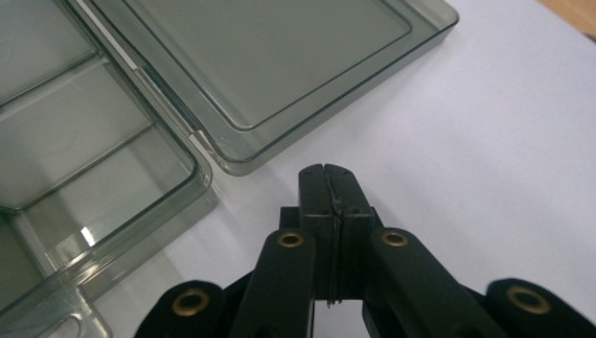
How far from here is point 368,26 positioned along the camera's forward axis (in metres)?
0.16

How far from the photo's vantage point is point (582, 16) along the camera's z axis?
19.3 cm

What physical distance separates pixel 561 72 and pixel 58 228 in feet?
0.78

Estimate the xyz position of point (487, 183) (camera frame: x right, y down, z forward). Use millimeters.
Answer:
(81, 6, 132)

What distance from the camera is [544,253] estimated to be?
0.401 ft

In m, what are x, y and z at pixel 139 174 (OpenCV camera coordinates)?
(-0.064, 0.002, 0.124)

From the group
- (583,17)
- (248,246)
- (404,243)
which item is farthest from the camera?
(583,17)

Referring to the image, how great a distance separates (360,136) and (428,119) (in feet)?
0.11

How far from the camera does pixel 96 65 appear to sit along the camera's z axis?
139 millimetres

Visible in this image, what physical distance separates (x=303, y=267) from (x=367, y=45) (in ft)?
0.41

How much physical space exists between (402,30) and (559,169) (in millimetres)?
97

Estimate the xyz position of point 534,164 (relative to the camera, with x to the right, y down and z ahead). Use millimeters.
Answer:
(105, -2, 135)

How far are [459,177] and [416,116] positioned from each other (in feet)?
0.11

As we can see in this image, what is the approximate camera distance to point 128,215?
0.12 meters

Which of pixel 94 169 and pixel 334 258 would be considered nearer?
pixel 334 258

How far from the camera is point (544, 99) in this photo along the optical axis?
0.15 m

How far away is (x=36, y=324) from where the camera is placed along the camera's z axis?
0.07m

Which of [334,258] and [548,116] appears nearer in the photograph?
[334,258]

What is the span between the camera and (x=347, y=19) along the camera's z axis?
0.16 meters

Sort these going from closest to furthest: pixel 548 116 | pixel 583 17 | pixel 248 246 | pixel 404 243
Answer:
pixel 404 243 < pixel 248 246 < pixel 548 116 < pixel 583 17

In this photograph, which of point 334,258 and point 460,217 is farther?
point 460,217

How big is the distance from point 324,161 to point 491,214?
72mm

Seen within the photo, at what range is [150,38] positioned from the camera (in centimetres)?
14.5
